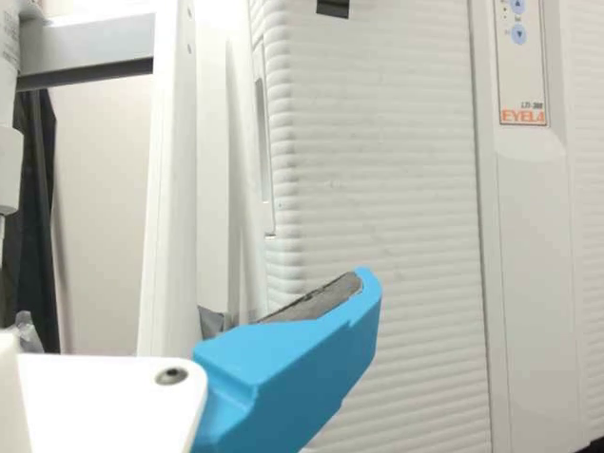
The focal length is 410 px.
Depth estimate for the spot at (388, 188), please. Report lengths in centimeters. Round it.
approx. 27 centimeters

Estimate the camera's range to pixel (418, 234). Report lengths in centimeters. Round it.
approx. 28 centimeters

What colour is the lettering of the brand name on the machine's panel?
The brand name is in orange lettering.

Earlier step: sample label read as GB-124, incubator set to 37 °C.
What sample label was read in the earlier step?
GB-124

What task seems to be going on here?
The gripper seems to be near a piece of lab equipment, but it isn't clear what task it is doing.

Looking at this photo, what's the depth of pixel (379, 185), in centimeters? Round it.
approx. 27 centimeters

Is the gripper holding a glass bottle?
No, no glass bottle can be seen in the gripper.

